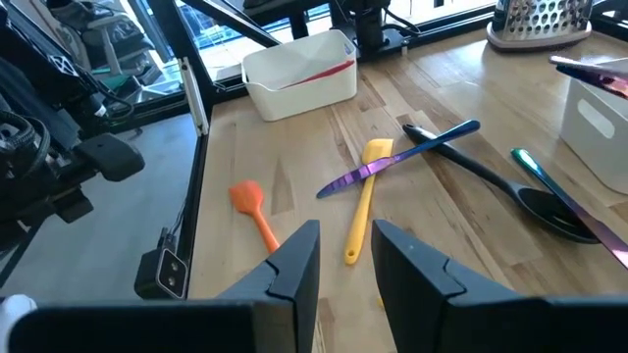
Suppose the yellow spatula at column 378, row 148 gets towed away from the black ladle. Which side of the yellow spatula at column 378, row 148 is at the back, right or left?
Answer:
right
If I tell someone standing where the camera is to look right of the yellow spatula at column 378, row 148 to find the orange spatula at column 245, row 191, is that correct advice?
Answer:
no
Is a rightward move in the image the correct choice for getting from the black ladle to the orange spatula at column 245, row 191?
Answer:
no
